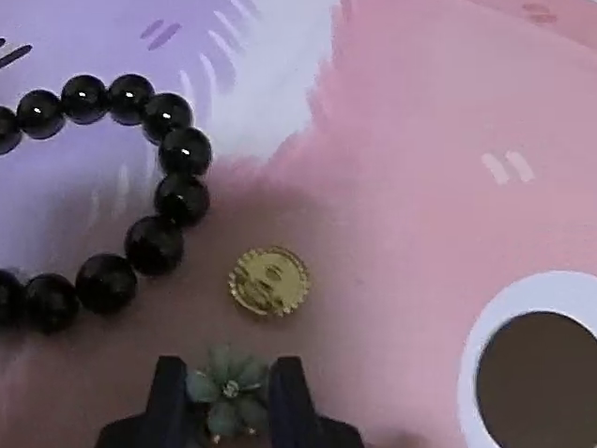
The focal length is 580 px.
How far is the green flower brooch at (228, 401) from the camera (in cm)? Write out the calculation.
True size ≈ 2.1 cm
Opposite edges: (228, 349), (228, 439)
Size in the image = 439 − 349 = 90 px
Distance from the camera = focal length × true size ÷ size in the image = 580 × 2.1 ÷ 90 = 13.5 cm
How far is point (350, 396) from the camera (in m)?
0.127
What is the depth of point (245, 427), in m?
0.123
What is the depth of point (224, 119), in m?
0.176
